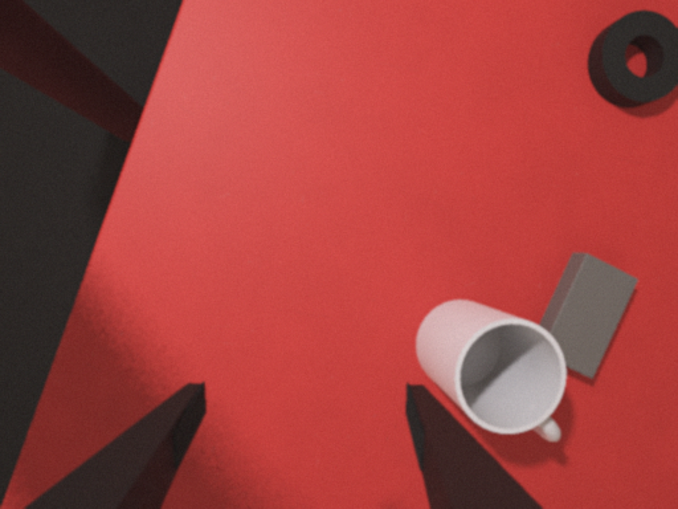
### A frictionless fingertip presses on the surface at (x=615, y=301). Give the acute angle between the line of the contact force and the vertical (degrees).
0°.

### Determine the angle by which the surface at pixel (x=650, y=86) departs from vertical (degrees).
90°.

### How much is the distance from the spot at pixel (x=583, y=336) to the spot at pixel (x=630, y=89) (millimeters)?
192 mm.

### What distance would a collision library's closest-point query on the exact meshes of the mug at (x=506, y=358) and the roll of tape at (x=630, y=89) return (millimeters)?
192 mm.

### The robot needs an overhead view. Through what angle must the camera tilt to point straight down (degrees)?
6°.

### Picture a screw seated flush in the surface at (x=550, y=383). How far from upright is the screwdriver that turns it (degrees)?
90°.

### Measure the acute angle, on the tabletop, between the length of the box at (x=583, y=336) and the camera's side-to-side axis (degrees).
65°.

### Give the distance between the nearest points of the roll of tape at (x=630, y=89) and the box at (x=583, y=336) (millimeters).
123 mm.

